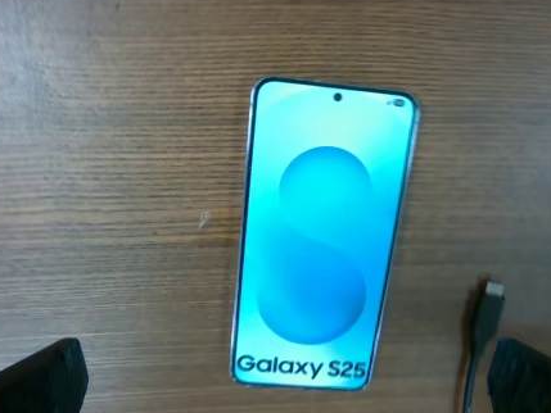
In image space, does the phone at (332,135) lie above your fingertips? Yes.
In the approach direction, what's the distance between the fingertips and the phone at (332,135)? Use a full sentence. Along where the gripper points, the separation between its tips and the phone at (332,135) is 10.8 centimetres.
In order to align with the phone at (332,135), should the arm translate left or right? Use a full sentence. To center on the phone at (332,135), the arm must translate right.
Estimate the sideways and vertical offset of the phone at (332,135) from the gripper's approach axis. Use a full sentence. The in-plane displacement from the gripper axis to the phone at (332,135) amounts to 1.8 centimetres to the right and 2.3 centimetres up.
